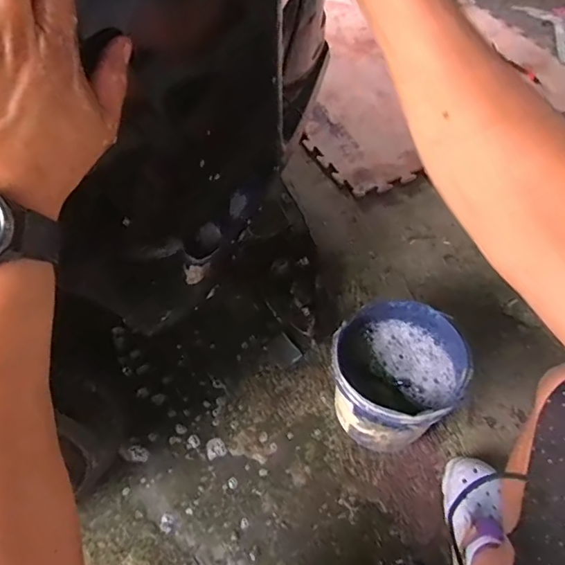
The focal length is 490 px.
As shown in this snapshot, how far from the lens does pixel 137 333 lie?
105.6cm

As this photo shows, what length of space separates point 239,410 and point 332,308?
0.34m

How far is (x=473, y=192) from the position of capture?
35.8 centimetres

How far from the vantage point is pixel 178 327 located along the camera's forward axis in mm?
1082

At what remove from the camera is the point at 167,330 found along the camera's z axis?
3.549 feet

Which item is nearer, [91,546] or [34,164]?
[34,164]

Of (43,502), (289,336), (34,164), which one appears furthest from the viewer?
(289,336)

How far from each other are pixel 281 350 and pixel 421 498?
40.3 centimetres

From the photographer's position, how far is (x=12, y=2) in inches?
9.77

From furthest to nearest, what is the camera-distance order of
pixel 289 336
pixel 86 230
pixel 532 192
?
1. pixel 289 336
2. pixel 86 230
3. pixel 532 192

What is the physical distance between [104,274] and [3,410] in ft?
2.61

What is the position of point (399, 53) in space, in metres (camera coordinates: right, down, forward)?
(0.079, -0.154, 0.331)

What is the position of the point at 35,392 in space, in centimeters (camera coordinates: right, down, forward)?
(-13.1, 5.8, 26.1)

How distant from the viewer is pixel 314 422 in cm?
101.1

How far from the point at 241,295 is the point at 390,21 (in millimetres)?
864

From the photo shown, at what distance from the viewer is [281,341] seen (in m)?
1.09

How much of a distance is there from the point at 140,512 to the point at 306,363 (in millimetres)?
433

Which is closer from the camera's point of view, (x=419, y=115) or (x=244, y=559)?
(x=419, y=115)

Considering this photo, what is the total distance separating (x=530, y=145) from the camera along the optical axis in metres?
0.33

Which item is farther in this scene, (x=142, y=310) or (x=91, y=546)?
(x=142, y=310)

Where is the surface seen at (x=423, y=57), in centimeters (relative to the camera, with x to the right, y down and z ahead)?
(9.3, -14.9, 32.5)

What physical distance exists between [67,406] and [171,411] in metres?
0.46

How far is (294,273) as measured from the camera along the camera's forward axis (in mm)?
1221
